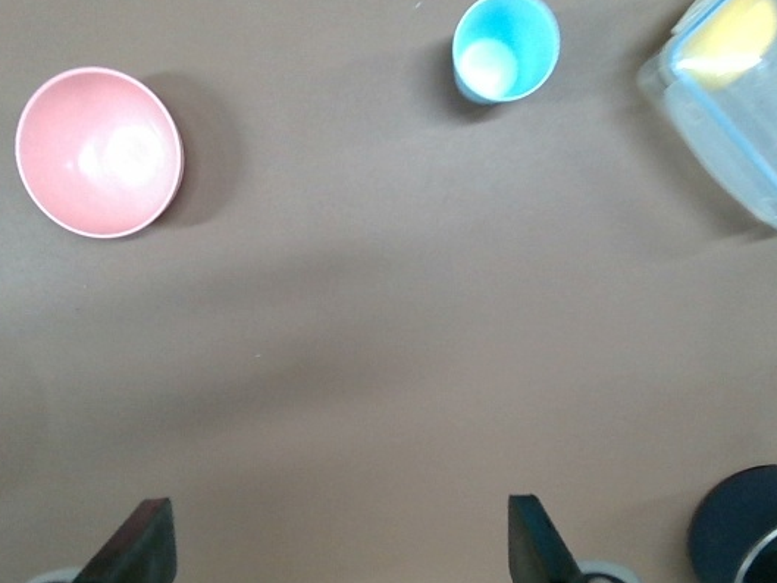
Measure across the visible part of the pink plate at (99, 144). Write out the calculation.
Physical size ≈ 13.5 cm
Opposite edges: (42, 209), (155, 96)
Size in the image = √((155 - 42)² + (209 - 96)²) = 160 px
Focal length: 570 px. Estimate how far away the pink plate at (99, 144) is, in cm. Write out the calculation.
Distance from the camera = focal length × physical size / size in the image = 570 × 13.5 / 160 = 48.1 cm
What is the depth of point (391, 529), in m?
0.57
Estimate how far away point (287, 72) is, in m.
0.49
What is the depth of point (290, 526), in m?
0.57
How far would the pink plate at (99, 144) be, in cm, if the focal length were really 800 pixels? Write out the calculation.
Distance from the camera = focal length × physical size / size in the image = 800 × 13.5 / 160 = 67.5 cm
